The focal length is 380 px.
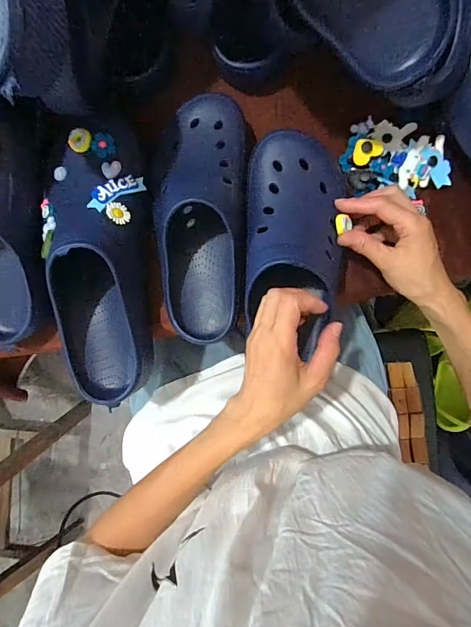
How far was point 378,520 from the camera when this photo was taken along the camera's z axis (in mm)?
284

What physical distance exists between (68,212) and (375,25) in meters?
0.324

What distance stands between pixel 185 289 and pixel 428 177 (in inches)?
11.79

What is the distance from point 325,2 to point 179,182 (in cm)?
19.2

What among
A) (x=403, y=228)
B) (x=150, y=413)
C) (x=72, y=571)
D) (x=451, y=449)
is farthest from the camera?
(x=451, y=449)

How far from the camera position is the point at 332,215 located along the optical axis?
38.7 centimetres

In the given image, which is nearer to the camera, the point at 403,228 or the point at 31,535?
the point at 403,228

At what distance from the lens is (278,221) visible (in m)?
0.373

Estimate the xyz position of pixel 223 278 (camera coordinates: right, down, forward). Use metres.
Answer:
(-0.014, -0.039, 0.424)

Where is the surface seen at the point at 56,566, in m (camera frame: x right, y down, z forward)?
(-0.152, 0.215, 0.321)

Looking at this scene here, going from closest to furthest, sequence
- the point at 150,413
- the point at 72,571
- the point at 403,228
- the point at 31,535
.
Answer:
the point at 72,571 → the point at 403,228 → the point at 150,413 → the point at 31,535

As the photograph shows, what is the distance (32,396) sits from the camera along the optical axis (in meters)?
1.162

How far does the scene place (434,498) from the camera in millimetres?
302

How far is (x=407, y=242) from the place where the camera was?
36.8 centimetres

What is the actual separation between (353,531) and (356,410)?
8.87 inches

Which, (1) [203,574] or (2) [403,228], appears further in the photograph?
(2) [403,228]

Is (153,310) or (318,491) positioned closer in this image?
(318,491)

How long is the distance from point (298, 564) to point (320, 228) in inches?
11.26

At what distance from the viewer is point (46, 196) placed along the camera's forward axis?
40.2 cm

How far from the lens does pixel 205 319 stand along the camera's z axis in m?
0.428

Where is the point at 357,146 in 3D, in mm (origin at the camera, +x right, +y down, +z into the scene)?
(135, -185, 415)

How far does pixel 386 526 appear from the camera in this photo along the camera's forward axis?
0.276 m
